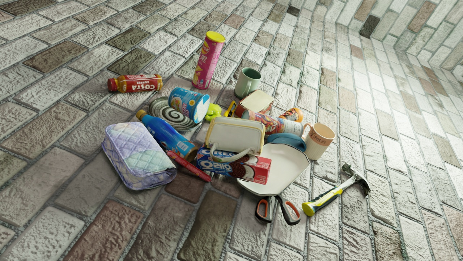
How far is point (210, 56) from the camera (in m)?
1.192
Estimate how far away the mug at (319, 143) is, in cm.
116.1
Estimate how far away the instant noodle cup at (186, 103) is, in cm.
106.0
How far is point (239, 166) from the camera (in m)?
0.902
